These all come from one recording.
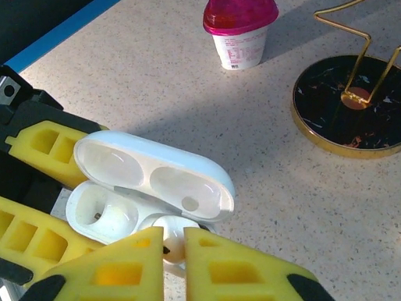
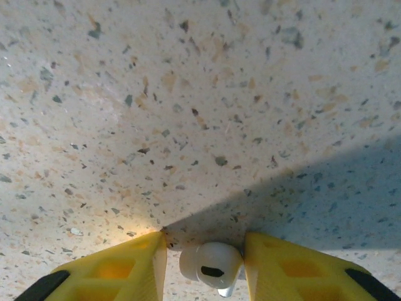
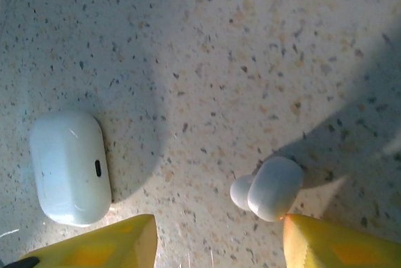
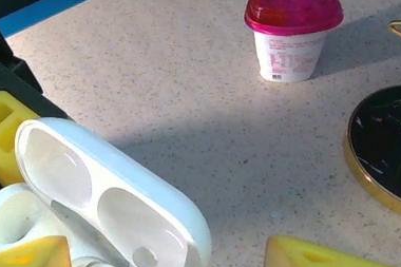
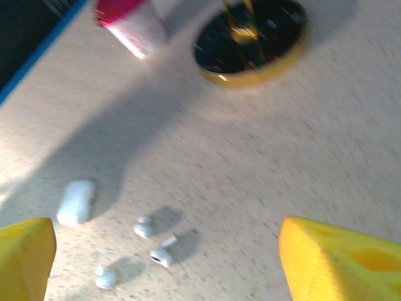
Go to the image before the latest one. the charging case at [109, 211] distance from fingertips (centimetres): 1.7
